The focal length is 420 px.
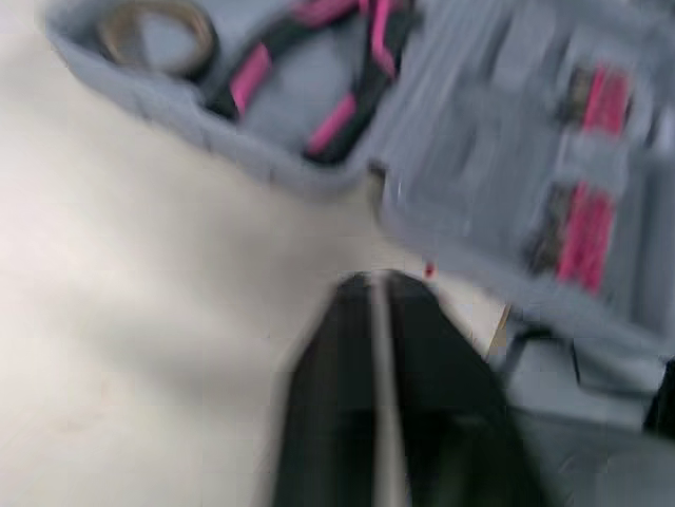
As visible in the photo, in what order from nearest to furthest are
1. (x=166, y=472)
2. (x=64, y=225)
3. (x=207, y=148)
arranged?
(x=166, y=472) < (x=64, y=225) < (x=207, y=148)

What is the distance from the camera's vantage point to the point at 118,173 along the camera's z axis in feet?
0.46

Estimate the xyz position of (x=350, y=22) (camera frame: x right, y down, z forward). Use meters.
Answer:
(0.006, -0.106, 0.191)

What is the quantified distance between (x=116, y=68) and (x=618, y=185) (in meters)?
0.20

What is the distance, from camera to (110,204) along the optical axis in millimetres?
137

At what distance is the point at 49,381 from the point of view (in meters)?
0.11

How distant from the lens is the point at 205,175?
14.8cm

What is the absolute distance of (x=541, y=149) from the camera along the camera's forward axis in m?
0.19

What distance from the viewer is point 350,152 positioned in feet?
0.50

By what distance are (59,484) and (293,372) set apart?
8.3 cm

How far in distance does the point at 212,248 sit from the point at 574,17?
0.767 feet

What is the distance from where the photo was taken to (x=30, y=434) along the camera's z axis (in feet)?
0.36

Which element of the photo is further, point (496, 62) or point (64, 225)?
point (496, 62)

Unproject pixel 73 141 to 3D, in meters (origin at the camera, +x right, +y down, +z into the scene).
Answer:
(-0.091, -0.038, 0.142)

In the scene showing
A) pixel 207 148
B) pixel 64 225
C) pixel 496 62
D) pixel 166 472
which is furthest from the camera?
pixel 496 62

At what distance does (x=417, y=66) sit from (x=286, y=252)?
9.9cm

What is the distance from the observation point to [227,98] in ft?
0.49

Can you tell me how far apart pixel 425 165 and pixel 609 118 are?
0.10 meters

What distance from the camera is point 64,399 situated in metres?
0.11

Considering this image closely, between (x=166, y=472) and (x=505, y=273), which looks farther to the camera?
(x=505, y=273)

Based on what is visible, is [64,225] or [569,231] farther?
[569,231]

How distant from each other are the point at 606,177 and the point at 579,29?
0.11 meters

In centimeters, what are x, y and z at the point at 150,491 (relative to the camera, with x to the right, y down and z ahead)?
(-5.0, 6.4, 10.9)
